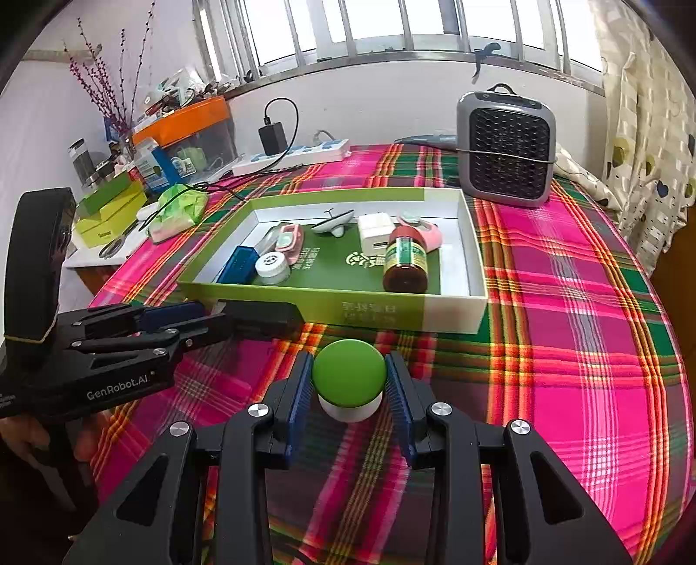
Q: From where the camera stands, is pixel (438, 397) or the green-and-white box seen at (474, 244) closer?
A: Weighing pixel (438, 397) against the green-and-white box seen at (474, 244) for camera distance, the nearer is pixel (438, 397).
Q: Would you say pixel (453, 244) or pixel (379, 148) is farther from the camera?
A: When pixel (453, 244) and pixel (379, 148) are compared by camera distance, the farther is pixel (379, 148).
Q: Need depth of pixel (146, 398) from the camera. (in centimeters)
A: The image puts pixel (146, 398) at a depth of 16.1 cm.
Q: i need the depth for the orange-lidded bin seen at (187, 131)
(in centimeters)
A: From the viewpoint of this photo, the orange-lidded bin seen at (187, 131) is 49.6 cm away.
Q: Compute the depth of the green-capped white jar seen at (350, 383) in camera coordinates. (in centimeters)
A: Seen from the camera, the green-capped white jar seen at (350, 383) lies at a depth of 11.0 cm.
Q: What's the distance from my viewpoint to the grey heater seen at (507, 150)? (in centimeters)
A: In camera coordinates, the grey heater seen at (507, 150) has a depth of 21.8 cm.
Q: So is the brown bottle seen at (405, 261) further from the camera than 30 cm, would you say? Answer yes or no.
A: No.
